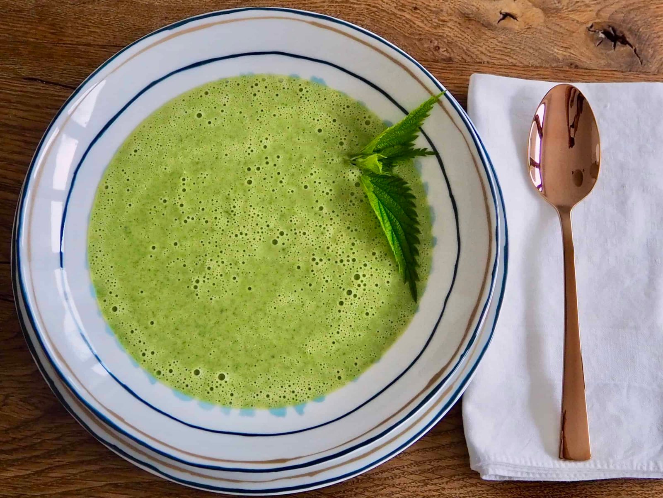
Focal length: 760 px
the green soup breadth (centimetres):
17.5
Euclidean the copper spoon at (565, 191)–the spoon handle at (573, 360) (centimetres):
9.0
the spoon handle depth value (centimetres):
38.6
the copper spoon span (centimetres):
20.1
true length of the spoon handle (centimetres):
12.6
